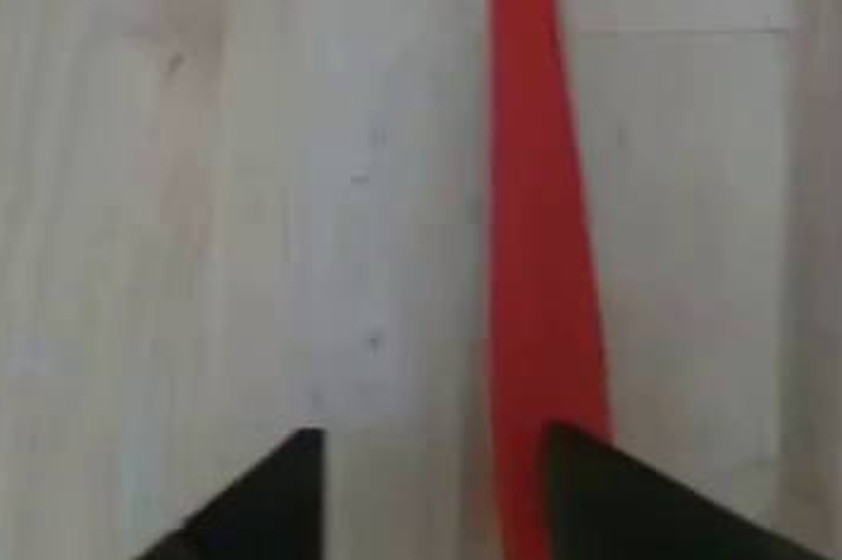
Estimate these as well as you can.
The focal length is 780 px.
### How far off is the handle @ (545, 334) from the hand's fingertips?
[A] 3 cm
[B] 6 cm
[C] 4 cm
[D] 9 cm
A

